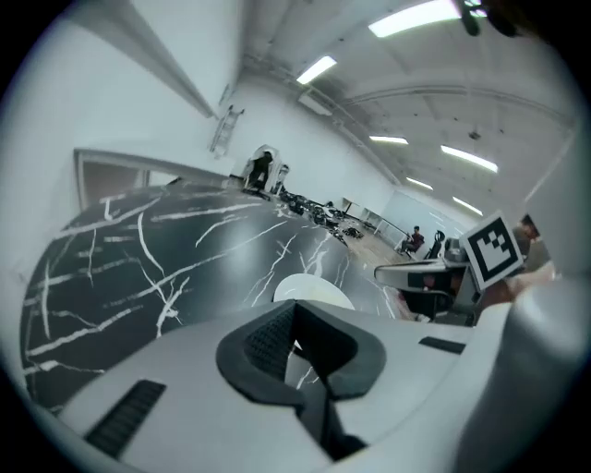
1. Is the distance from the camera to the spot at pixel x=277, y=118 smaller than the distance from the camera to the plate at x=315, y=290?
nope
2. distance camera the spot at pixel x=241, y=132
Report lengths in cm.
approximately 295.5 centimeters
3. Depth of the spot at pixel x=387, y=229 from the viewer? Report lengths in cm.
approximately 468.4 centimeters
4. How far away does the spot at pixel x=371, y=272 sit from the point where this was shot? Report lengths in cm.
approximately 36.5 centimeters
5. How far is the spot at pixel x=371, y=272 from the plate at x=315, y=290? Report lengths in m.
approximately 0.239 meters
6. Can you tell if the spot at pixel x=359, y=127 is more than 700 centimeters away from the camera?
nope
